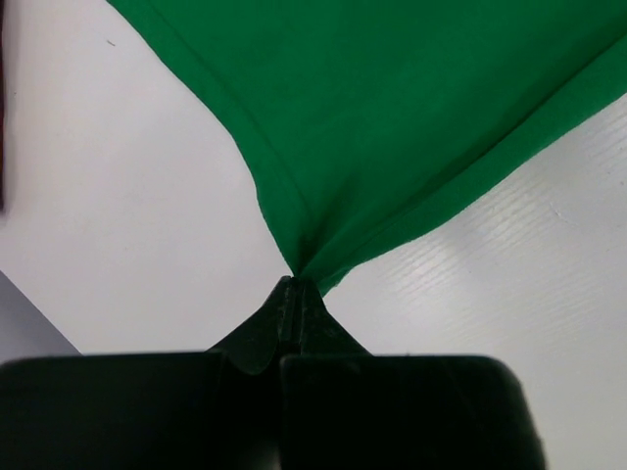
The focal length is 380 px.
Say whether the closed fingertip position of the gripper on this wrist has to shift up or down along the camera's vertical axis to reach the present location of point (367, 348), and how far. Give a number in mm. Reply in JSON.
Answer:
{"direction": "down", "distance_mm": 63}

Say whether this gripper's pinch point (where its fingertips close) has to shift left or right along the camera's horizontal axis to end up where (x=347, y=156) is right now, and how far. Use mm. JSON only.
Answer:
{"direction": "right", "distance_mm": 25}

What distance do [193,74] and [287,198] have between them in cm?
10.0

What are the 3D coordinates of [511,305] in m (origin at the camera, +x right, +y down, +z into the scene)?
(0.122, 0.040, 0.238)

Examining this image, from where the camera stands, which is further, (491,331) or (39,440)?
(491,331)

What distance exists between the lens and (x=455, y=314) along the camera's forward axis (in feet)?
0.83

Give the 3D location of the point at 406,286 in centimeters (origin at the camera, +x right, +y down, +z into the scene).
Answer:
(6.0, 3.1, 25.6)

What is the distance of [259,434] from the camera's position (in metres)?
0.06

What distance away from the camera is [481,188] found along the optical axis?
8.52 inches

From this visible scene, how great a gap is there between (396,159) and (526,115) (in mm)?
70

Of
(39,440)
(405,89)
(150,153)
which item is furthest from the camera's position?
(150,153)

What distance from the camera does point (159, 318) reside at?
341 millimetres

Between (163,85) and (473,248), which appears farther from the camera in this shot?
(163,85)

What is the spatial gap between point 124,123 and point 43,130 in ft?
0.27

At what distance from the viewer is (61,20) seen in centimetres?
26.4

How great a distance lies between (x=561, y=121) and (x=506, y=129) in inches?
1.02

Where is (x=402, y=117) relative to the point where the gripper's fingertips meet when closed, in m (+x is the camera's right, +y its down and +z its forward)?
(0.055, -0.086, 0.070)

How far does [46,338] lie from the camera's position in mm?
406

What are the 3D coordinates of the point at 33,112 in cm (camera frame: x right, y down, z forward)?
(-22.4, -10.2, 30.1)

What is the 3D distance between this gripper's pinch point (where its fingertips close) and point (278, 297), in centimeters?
3.2

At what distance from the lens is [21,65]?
288 millimetres

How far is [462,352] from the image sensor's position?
0.853 ft

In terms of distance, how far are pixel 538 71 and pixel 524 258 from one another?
103 mm

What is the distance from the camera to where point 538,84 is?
0.625ft

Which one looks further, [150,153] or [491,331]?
[150,153]

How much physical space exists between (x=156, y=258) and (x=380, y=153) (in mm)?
203

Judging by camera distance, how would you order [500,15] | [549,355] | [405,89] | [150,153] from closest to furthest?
1. [500,15]
2. [405,89]
3. [549,355]
4. [150,153]
